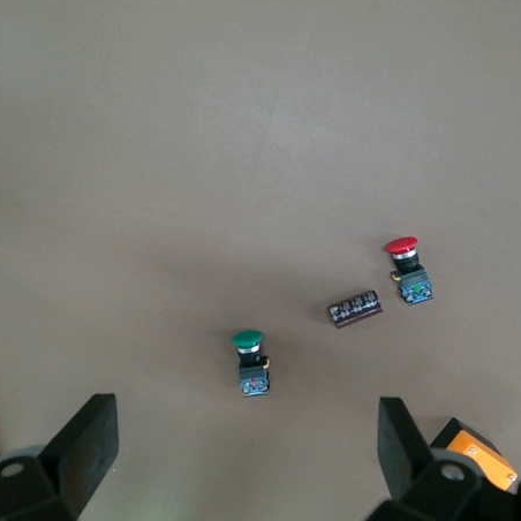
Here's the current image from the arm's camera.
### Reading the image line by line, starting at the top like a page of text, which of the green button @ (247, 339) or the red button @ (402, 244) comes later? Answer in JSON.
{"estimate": "the green button"}

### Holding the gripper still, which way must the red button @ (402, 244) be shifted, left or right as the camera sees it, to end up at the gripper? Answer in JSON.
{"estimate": "left"}

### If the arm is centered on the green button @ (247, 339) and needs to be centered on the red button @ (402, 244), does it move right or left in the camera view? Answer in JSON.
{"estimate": "right"}

